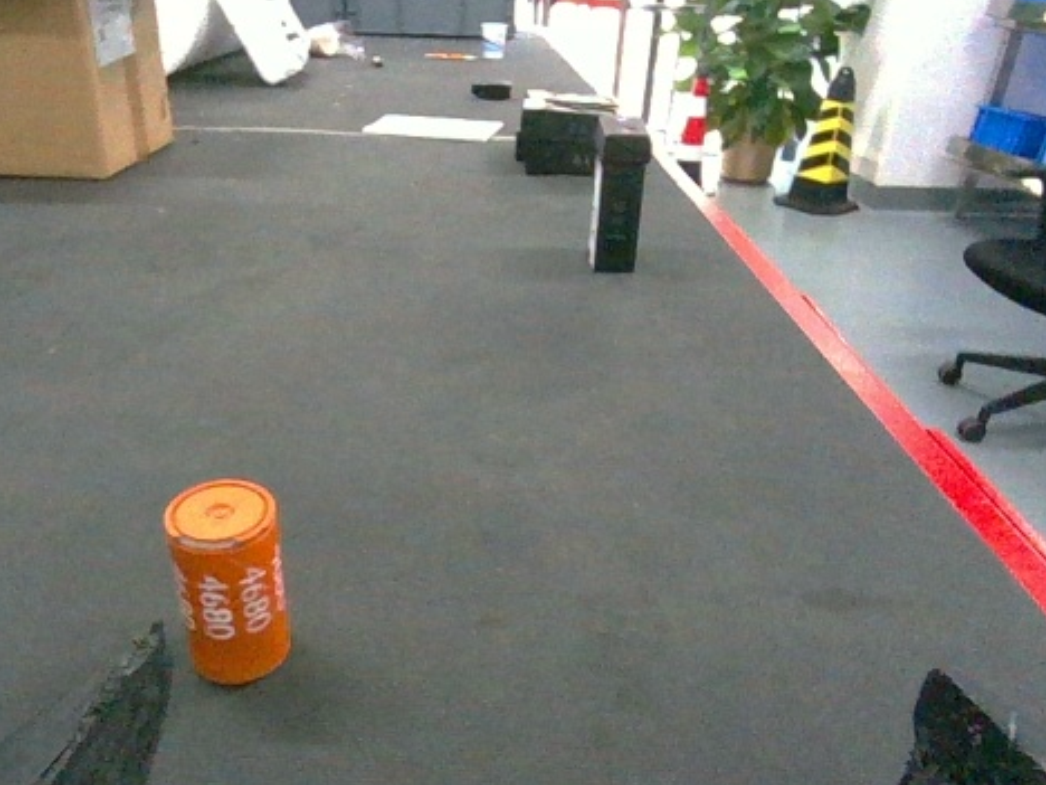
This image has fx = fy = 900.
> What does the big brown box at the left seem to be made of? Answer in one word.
Cardboard
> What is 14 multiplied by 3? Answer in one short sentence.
14 multiplied by 3 is 42.
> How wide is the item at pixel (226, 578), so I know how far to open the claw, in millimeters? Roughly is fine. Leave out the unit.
43
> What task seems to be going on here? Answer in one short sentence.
A gripper seems to be getting ready to pick up the orange cylinder.
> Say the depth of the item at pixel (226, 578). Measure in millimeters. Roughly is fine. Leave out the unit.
365
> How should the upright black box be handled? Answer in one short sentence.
Grip it gently by its sides and keep it upright so it doesn't tip over.
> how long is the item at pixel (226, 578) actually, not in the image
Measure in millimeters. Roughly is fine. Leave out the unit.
90
